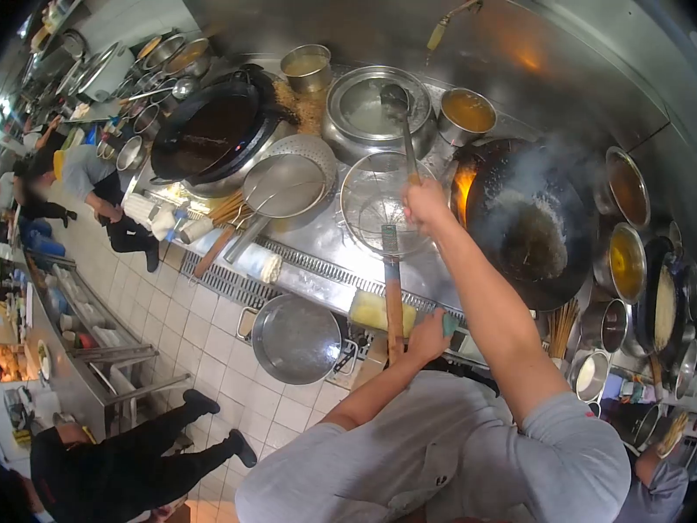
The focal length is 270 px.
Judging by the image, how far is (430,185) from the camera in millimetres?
439

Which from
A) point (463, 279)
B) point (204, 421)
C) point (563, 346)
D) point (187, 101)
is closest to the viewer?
point (463, 279)

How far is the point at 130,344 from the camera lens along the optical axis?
1462 mm

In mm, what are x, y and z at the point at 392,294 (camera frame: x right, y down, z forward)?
(110, 82, 665)

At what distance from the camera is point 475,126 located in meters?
0.684

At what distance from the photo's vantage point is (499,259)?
2.126 feet

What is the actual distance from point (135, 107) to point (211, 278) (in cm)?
114.9

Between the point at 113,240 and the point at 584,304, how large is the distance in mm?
2321

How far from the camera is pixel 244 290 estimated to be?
1.540 meters

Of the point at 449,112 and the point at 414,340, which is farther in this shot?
the point at 449,112

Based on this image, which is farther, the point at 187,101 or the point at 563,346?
the point at 187,101

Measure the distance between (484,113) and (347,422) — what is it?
92.7cm

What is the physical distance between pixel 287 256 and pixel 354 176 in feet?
1.055

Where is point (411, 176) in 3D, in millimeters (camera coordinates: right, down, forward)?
(129, -175, 520)

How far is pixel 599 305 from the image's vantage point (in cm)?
57.1

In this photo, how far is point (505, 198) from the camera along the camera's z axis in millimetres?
667

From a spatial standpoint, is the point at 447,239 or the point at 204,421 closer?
the point at 447,239

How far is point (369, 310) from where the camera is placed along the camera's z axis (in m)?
0.656

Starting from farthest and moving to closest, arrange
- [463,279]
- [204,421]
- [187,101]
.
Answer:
1. [204,421]
2. [187,101]
3. [463,279]

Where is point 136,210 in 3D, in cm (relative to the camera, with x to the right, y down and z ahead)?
(-87.4, -20.9, 82.9)

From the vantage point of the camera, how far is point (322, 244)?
805 mm

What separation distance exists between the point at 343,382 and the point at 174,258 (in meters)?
1.412

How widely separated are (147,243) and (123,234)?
0.319 m
